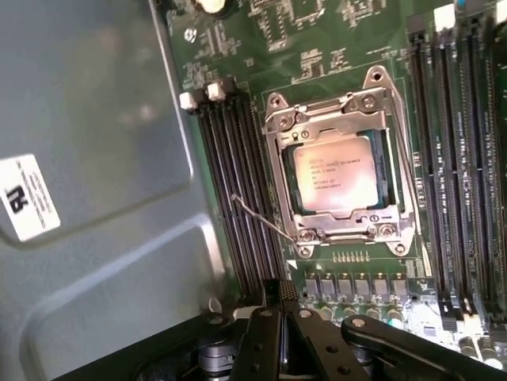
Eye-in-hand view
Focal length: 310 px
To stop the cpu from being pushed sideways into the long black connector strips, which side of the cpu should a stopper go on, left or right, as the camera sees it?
left
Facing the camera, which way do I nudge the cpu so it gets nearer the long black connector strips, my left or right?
right
